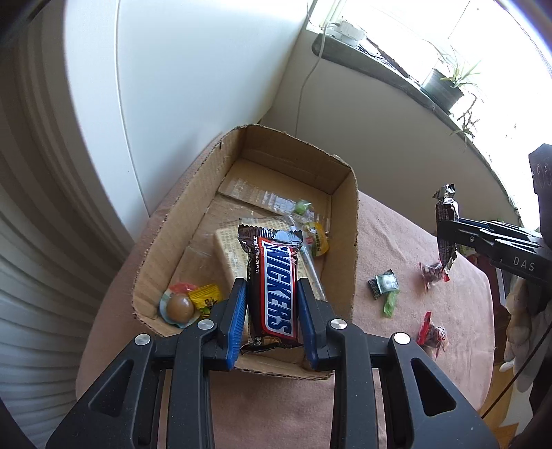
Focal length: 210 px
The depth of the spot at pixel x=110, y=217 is 14.8 centimeters.
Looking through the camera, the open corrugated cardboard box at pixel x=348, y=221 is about 23.2 centimeters away.
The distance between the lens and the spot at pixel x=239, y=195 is 25.8 centimeters.
